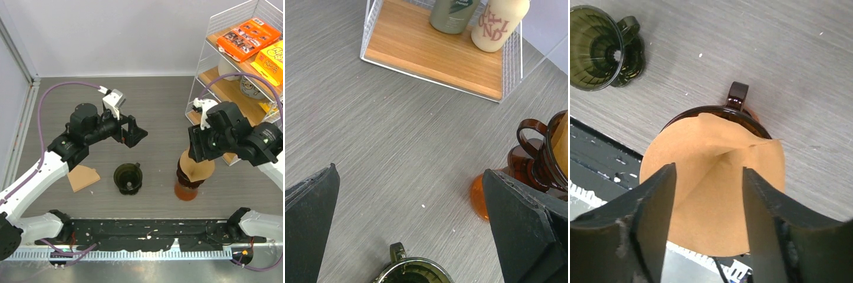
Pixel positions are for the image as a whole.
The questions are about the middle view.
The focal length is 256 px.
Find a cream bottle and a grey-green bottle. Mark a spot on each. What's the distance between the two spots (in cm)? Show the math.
Cream bottle: at (500, 20), depth ≈ 50.2 cm
Grey-green bottle: at (454, 13), depth ≈ 51.5 cm
Offset across the image ≈ 9.2 cm
Depth offset = 51.5 − 50.2 = 1.3 cm
Straight-line distance = √(offset across the image² + depth offset²) = √(9.2² + 1.3²) = 9.3 cm
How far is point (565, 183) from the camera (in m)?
0.25
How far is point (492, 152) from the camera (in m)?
0.49
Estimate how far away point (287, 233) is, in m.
0.09
